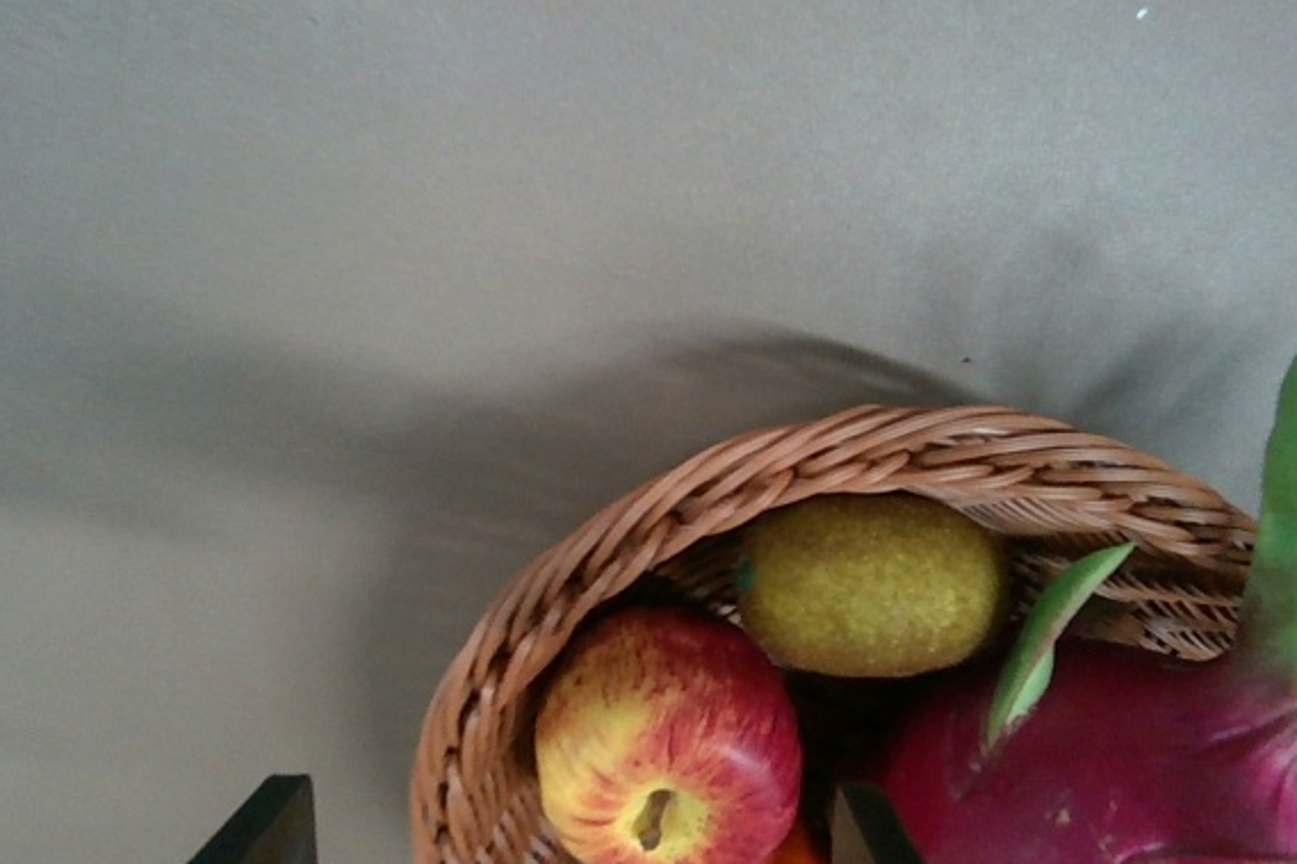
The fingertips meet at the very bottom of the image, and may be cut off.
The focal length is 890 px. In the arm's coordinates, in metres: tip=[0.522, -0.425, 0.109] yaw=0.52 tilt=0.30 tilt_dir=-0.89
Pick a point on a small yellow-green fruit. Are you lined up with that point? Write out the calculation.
Small yellow-green fruit: pixel (871, 584)
Going straight down, the gripper lands at: (576, 605)
Gap right in the picture ≈ 0.068 m
Gap up in the picture ≈ 0.024 m
Picture right, in the arm's axes = (cos(yaw), sin(yaw)) = (cos(0.52), sin(0.52)) = (0.868, 0.497)
Picture up, in the arm's axes = (-sin(yaw), cos(yaw)) = (-0.497, 0.868)
Move = gap right × picture right + gap up × picture up = 0.068 × (0.868, 0.497) + 0.024 × (-0.497, 0.868) = (0.047, 0.055) m
New position = tip + move = (0.522, -0.425) + (0.047, 0.055) = (0.569, -0.370) m
Length of the move = √(0.047² + 0.055²) = 0.072 m
Lined up (within 0.02 m)? 0.072 ≥ 0.02, so no
